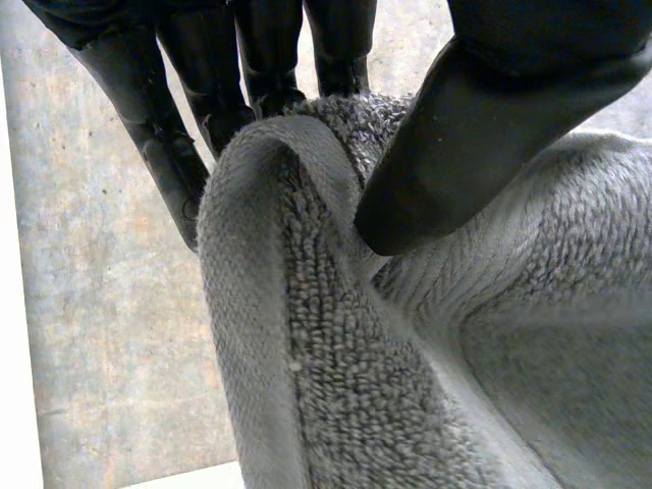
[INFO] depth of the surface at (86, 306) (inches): 24.4
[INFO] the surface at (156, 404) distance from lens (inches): 25.3
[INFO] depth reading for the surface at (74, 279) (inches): 24.3
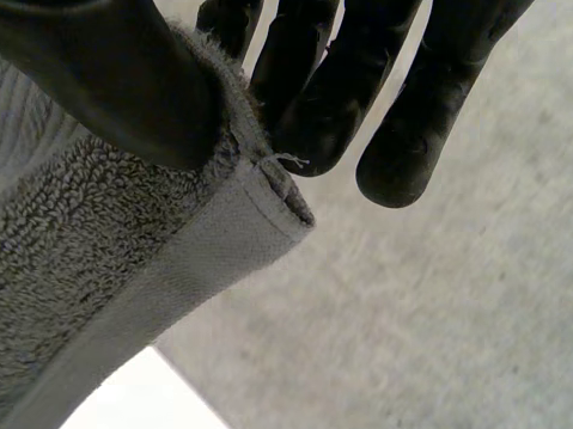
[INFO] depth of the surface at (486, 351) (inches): 27.0
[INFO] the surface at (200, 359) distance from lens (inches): 29.8
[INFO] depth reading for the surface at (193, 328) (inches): 29.7
